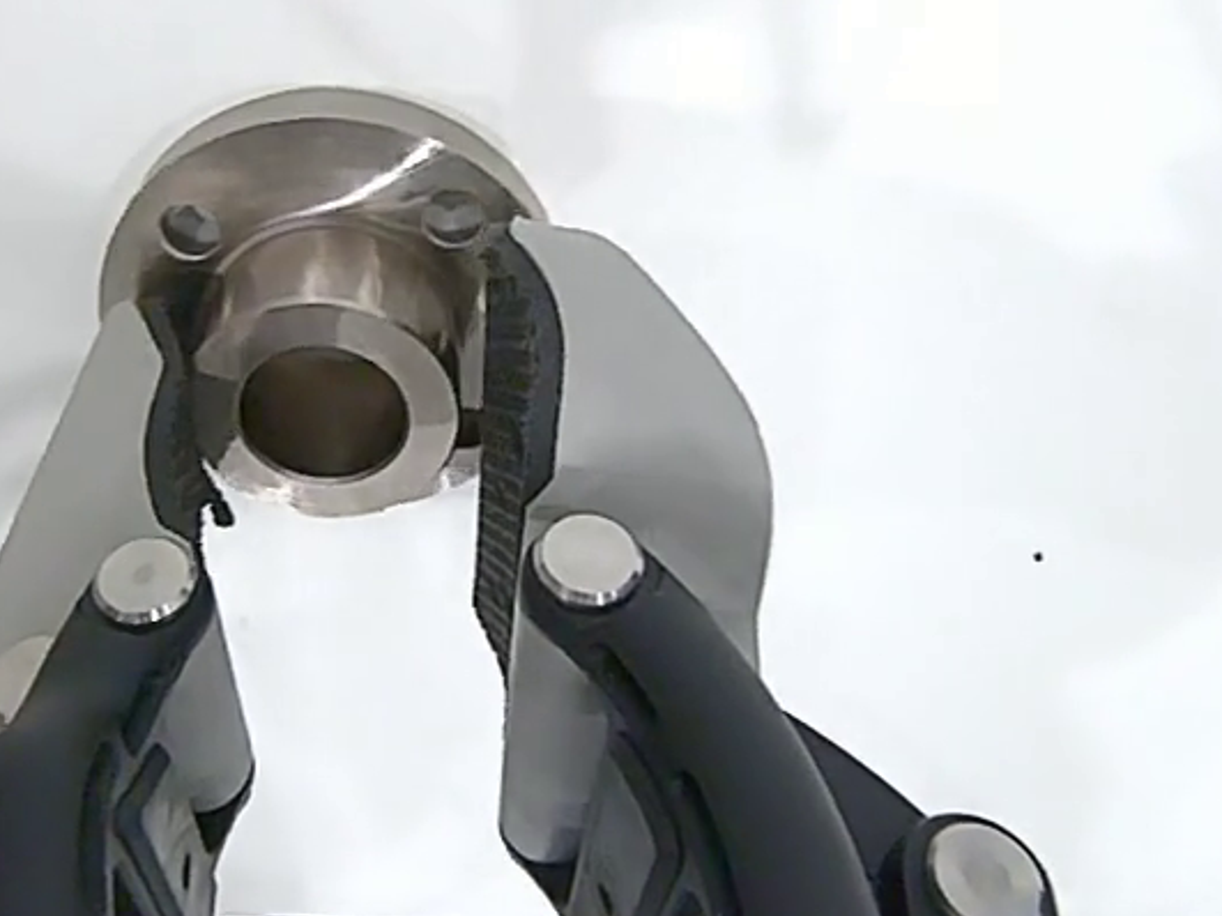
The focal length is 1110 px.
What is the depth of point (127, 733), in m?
0.07
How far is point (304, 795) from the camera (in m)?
0.20
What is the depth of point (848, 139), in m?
0.13
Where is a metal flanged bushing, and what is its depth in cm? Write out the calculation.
Position in the image: (332, 401)
Edge pixels: (253, 490), (359, 94)
Size in the image = sqrt((359 - 253)**2 + (490 - 94)**2) = 410 px
Real size ~ 4.3 cm
Depth = focal length * real size / size in the image = 1110 * 4.3 / 410 = 11.6 cm
